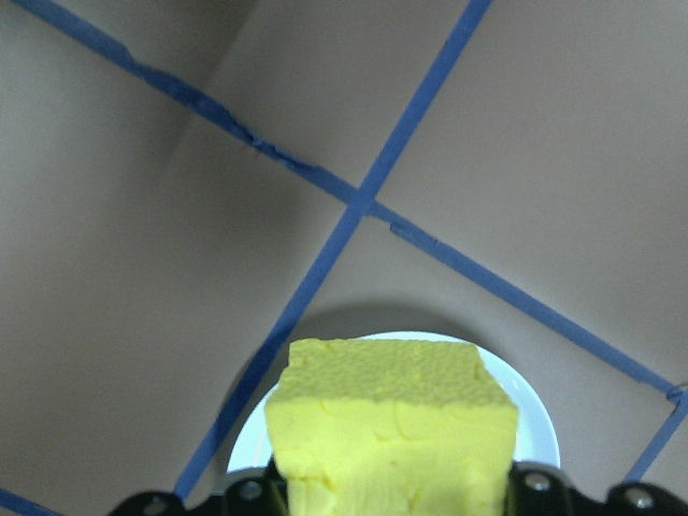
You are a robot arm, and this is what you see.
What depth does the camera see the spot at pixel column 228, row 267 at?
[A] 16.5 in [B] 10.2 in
B
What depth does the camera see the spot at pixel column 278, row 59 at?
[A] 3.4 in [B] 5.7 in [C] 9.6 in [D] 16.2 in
C
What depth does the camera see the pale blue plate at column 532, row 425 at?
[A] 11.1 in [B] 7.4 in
A
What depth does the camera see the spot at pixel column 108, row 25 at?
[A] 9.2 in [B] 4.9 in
A
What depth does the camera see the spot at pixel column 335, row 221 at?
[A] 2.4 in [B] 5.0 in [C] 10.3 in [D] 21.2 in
C
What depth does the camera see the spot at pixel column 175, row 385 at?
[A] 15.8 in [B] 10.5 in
B
